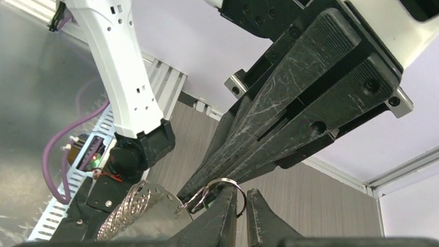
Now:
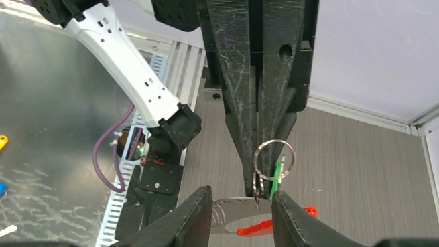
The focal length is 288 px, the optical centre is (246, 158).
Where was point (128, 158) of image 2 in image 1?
[79, 167]
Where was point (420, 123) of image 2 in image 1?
[375, 186]
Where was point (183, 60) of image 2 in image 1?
[161, 79]
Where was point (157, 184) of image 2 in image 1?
[108, 203]
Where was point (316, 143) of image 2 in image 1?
[283, 188]
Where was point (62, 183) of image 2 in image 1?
out of view
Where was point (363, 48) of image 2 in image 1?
hidden
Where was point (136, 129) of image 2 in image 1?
[95, 138]
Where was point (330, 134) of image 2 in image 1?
[296, 181]
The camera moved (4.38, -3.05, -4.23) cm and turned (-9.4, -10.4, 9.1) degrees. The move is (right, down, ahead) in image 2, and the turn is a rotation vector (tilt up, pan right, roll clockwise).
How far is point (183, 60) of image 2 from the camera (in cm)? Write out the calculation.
Match in image 1: (161, 79)
Lens distortion: small
Without the rotation = (161, 79) rotated by (9.4, 10.4, -9.1) degrees = (197, 41)
Disparity in y = 41 - 60 = -19 px
Pixels from centre = 41 - 158 = -117 px
Depth = (focal length * move down - pixels from centre * move ahead) / disparity = (288 * (-3.05) - (-117) * (-4.23)) / (-19) = (-878.4 - 494.91) / (-19) = -1373.31 / (-19) = 72.3 cm
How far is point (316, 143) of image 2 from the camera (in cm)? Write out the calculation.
Match in image 1: (283, 188)
Lens distortion: small
Without the rotation = (283, 188) rotated by (9.4, 10.4, -9.1) degrees = (338, 130)
Disparity in x = 338 - 316 = 22 px
Pixels from centre = 338 - 246 = 92 px
Depth = (focal length * move right - pixels from centre * move ahead) / disparity = (288 * 4.38 - 92 * (-4.23)) / 22 = (1261.44 - (-389.16)) / 22 = 1650.6 / 22 = 75.0 cm
